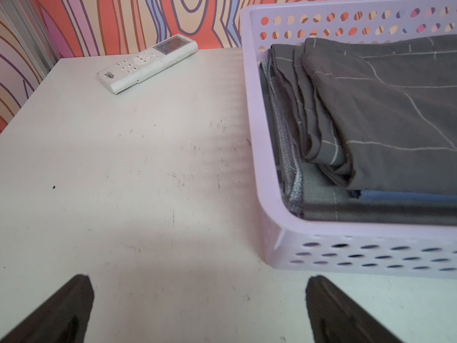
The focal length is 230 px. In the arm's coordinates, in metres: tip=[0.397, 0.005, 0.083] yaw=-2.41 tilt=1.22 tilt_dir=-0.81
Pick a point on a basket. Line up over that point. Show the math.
Basket: at (342, 20)
Where the gripper would land: (205, 323)
Offset right in the picture ~ 0.166 m
Offset up in the picture ~ 0.257 m
Picture right, in the arm's axes = (cos(yaw), sin(yaw)) = (cos(-2.41), sin(-2.41)) = (-0.744, -0.668)
Picture up, in the arm's axes = (-sin(yaw), cos(yaw)) = (0.668, -0.744)
Move = offset right * picture right + offset up * picture up = 0.166 * (-0.744, -0.668) + 0.257 * (0.668, -0.744) = (0.048, -0.302) m
Goal = tip + move = (0.397, 0.005) + (0.048, -0.302) = (0.445, -0.297) m
Distance to move = sqrt(0.048**2 + (-0.302)**2) = 0.306 m
Lined up before moving (within 0.02 m)? 0.306 >= 0.02, so no
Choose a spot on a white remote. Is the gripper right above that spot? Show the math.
White remote: at (139, 67)
Where the gripper would land: (205, 323)
Offset right in the picture ~ -0.086 m
Offset up in the picture ~ 0.289 m
Picture right, in the arm's axes = (cos(yaw), sin(yaw)) = (cos(-2.41), sin(-2.41)) = (-0.744, -0.668)
Picture up, in the arm's axes = (-sin(yaw), cos(yaw)) = (0.668, -0.744)
Move = offset right * picture right + offset up * picture up = -0.086 * (-0.744, -0.668) + 0.289 * (0.668, -0.744) = (0.257, -0.158) m
Goal = tip + move = (0.397, 0.005) + (0.257, -0.158) = (0.654, -0.153) m
Distance to move = sqrt(0.257**2 + (-0.158)**2) = 0.302 m
Lined up (within 0.02 m)? 0.302 >= 0.02, so no
